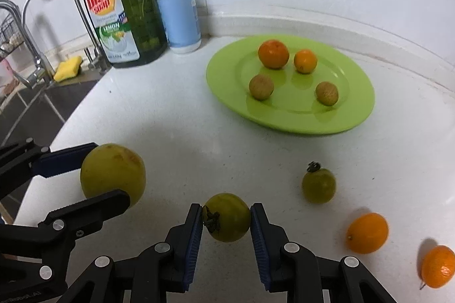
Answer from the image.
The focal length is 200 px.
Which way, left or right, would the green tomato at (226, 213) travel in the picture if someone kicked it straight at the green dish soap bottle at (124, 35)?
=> left
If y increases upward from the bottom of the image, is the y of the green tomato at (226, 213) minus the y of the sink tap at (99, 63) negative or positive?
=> negative
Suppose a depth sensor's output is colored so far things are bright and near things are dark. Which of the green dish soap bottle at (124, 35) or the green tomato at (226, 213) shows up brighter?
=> the green dish soap bottle
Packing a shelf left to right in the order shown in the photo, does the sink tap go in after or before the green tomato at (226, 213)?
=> before
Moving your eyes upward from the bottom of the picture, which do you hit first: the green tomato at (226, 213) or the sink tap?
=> the green tomato
